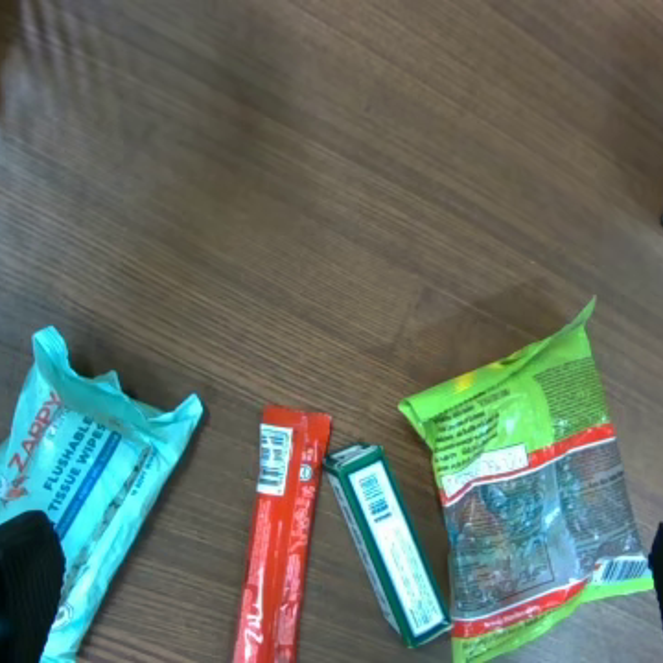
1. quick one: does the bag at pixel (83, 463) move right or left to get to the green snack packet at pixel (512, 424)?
right
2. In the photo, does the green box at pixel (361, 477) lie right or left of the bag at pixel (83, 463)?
right
